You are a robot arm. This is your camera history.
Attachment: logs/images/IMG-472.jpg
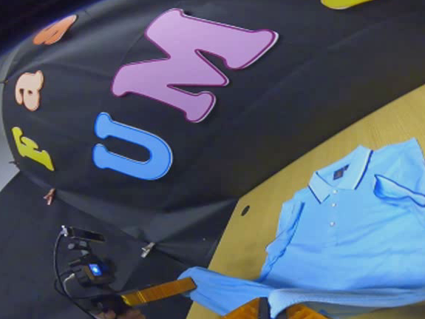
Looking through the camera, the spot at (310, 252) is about 357 millimetres away.
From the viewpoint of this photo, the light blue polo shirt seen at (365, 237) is 267 millimetres away.
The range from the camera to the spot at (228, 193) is 922 millimetres.
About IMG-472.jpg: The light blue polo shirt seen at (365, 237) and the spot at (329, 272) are 82 millimetres apart.
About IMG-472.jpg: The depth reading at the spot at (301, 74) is 495 millimetres.
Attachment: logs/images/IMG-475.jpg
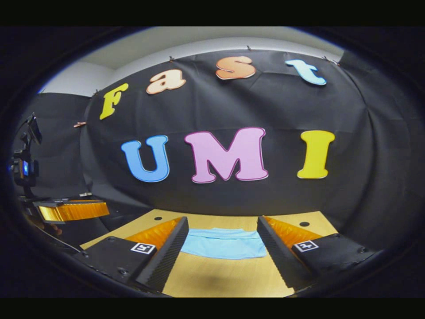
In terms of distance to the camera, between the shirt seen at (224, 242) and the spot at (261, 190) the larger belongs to the spot at (261, 190).
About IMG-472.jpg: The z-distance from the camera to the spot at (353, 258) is 260 millimetres.
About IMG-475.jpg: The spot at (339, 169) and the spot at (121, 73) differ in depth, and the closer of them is the spot at (339, 169).
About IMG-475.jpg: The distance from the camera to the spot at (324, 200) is 622 millimetres.
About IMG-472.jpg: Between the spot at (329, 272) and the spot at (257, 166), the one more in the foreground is the spot at (329, 272).
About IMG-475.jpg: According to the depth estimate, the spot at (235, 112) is 624 millimetres from the camera.
